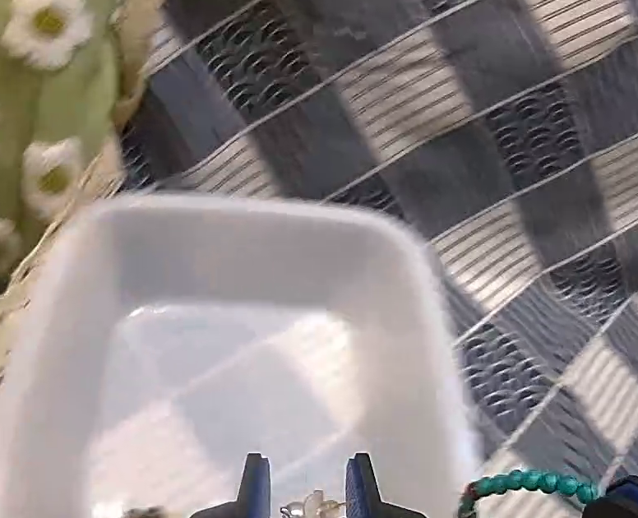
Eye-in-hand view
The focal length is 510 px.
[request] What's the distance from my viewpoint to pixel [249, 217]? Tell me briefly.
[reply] 30.0 cm or so.
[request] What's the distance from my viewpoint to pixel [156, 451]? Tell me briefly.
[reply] 25.1 cm or so.
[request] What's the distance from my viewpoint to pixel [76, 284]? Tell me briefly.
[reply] 25.3 cm or so.
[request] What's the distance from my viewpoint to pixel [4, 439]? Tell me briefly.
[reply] 17.3 cm or so.
